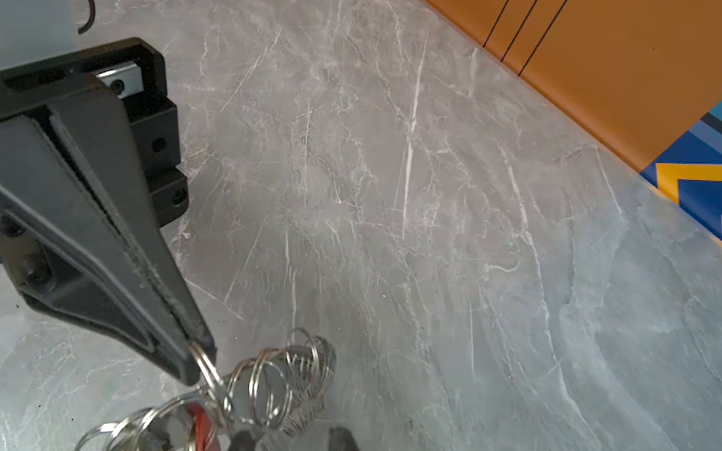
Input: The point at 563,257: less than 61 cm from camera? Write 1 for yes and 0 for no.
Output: 1
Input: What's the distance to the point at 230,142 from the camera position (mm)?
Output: 431 mm.
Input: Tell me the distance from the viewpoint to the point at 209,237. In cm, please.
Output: 36.4 cm.
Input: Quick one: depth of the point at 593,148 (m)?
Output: 0.584 m.
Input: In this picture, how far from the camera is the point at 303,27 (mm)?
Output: 581 mm.
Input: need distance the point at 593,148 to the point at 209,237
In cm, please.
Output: 48.8 cm.
